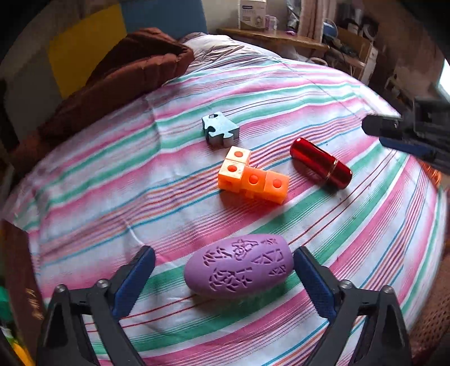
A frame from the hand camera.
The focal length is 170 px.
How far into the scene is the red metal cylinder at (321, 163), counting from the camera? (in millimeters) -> 151 mm, roughly.
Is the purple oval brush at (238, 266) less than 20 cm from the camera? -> Yes
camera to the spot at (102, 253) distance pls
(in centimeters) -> Roughly 12.7 cm from the viewpoint.
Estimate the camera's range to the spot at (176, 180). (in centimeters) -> The spot at (176, 180) sits about 16.6 cm away.
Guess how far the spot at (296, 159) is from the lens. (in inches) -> 6.9 in.
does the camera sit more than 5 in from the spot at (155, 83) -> Yes
